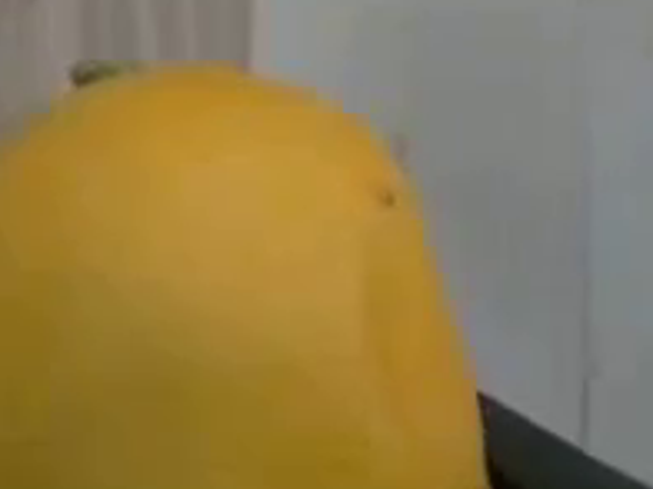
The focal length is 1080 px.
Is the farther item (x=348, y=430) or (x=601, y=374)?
(x=601, y=374)

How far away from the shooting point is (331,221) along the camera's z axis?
0.263 feet

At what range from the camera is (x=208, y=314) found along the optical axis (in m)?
0.074

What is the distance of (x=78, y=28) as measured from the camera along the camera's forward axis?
0.130 m

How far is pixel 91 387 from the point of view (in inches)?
2.84

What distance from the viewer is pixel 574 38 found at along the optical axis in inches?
5.88

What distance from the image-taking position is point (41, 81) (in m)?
0.128

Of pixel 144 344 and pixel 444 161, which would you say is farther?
pixel 444 161

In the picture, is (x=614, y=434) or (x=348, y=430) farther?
(x=614, y=434)

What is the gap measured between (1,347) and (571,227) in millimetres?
89

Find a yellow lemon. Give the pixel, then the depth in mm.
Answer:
(184, 434), 73 mm

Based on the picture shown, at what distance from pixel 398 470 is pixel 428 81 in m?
0.073

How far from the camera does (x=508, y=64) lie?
146 mm

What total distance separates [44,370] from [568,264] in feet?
0.283

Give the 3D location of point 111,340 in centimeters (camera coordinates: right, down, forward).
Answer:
(-1.5, 0.7, 7.3)

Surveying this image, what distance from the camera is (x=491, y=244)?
141 millimetres

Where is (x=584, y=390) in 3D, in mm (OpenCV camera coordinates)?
(30, 18, 142)

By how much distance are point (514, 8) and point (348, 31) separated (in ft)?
0.073
